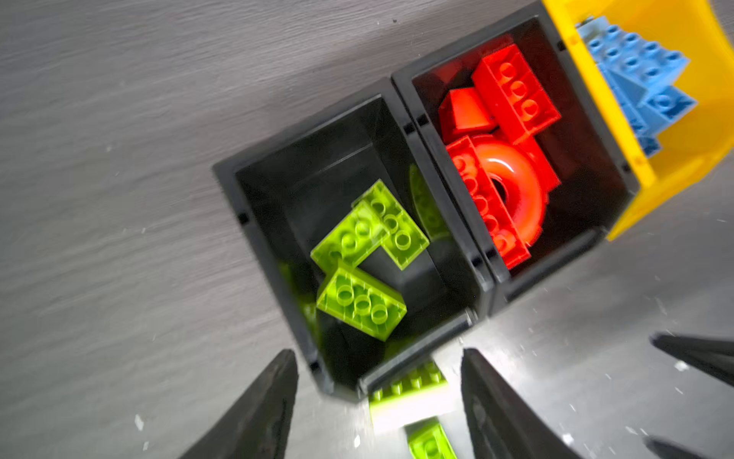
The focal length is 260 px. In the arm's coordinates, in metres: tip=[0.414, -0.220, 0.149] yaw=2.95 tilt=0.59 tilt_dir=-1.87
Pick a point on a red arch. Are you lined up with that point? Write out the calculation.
Red arch: at (512, 190)
Spot straight below the gripper: (363, 308)
Offset right in the picture ≈ 0.120 m
Offset up in the picture ≈ 0.084 m
Picture right, in the arm's axes = (cos(yaw), sin(yaw)) = (cos(2.95), sin(2.95)) = (-0.982, 0.190)
Picture up, in the arm's axes = (-sin(yaw), cos(yaw)) = (-0.190, -0.982)
Move = offset right * picture right + offset up * picture up = 0.120 * (-0.982, 0.190) + 0.084 * (-0.190, -0.982) = (-0.134, -0.060) m
New position = tip + move = (0.414, -0.220) + (-0.134, -0.060) = (0.280, -0.280) m
Distance to move = sqrt((-0.134)^2 + (-0.060)^2) = 0.147 m
Lined up (within 0.02 m)? 0.147 >= 0.02, so no
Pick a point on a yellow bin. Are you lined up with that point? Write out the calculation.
Yellow bin: at (675, 159)
Spot straight below the gripper: (363, 308)
Offset right in the picture ≈ 0.278 m
Offset up in the picture ≈ 0.114 m
Picture right, in the arm's axes = (cos(yaw), sin(yaw)) = (cos(2.95), sin(2.95)) = (-0.982, 0.190)
Picture up, in the arm's axes = (-sin(yaw), cos(yaw)) = (-0.190, -0.982)
Move = offset right * picture right + offset up * picture up = 0.278 * (-0.982, 0.190) + 0.114 * (-0.190, -0.982) = (-0.295, -0.059) m
New position = tip + move = (0.414, -0.220) + (-0.295, -0.059) = (0.119, -0.279) m
Distance to move = sqrt((-0.295)^2 + (-0.059)^2) = 0.301 m
Lined up (within 0.02 m)? 0.301 >= 0.02, so no
